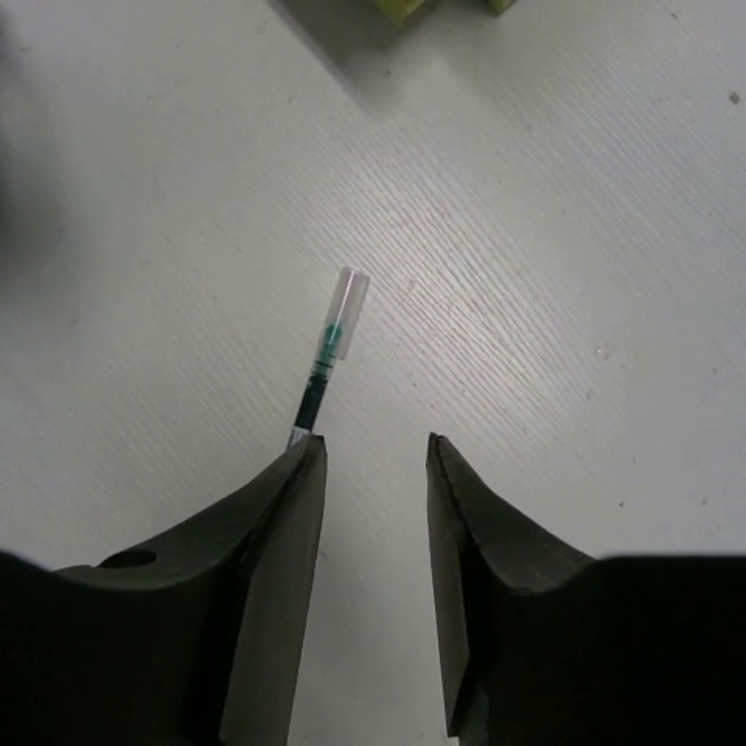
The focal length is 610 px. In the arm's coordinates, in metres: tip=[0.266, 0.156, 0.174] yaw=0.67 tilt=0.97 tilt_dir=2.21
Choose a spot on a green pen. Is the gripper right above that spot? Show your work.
Green pen: at (350, 291)
Spot straight below the gripper: (375, 440)
Gap right in the picture: about -0.014 m
Gap up in the picture: about 0.076 m
Picture right, in the arm's axes = (cos(yaw), sin(yaw)) = (cos(0.67), sin(0.67)) = (0.784, 0.621)
Picture up, in the arm's axes = (-sin(yaw), cos(yaw)) = (-0.621, 0.784)
Move = gap right * picture right + gap up * picture up = -0.014 * (0.784, 0.621) + 0.076 * (-0.621, 0.784) = (-0.058, 0.051) m
Target = tip + move = (0.266, 0.156) + (-0.058, 0.051) = (0.208, 0.207) m
Distance to move = sqrt((-0.058)^2 + 0.051^2) = 0.077 m
Lined up (within 0.02 m)? 0.077 >= 0.02, so no
